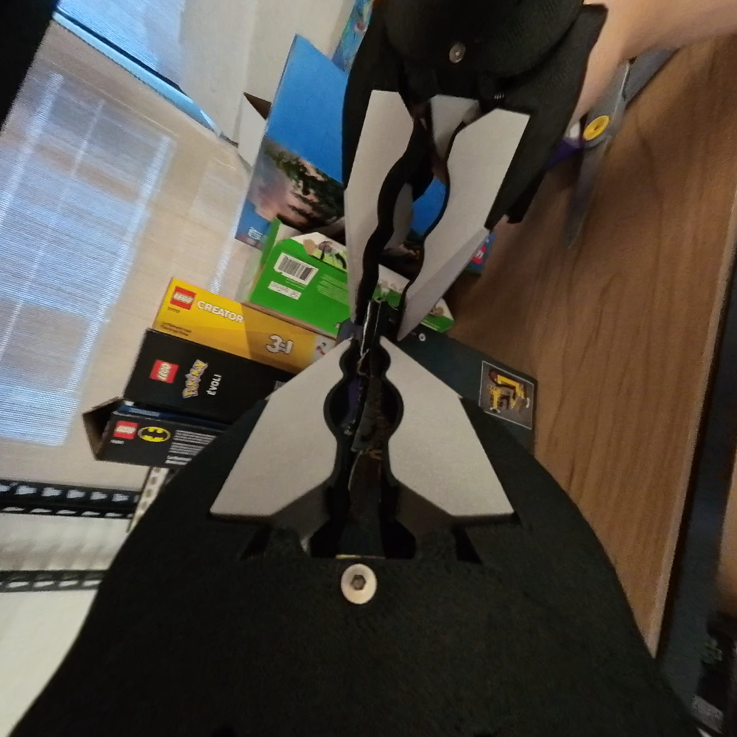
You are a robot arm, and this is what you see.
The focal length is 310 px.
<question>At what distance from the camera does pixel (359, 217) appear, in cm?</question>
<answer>14.8 cm</answer>
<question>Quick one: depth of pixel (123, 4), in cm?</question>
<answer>53.3 cm</answer>
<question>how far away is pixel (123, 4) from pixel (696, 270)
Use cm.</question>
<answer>90.7 cm</answer>
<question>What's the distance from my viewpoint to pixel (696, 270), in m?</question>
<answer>0.167 m</answer>
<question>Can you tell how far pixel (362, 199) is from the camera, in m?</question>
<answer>0.146 m</answer>
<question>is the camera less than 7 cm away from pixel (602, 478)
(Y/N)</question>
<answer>N</answer>
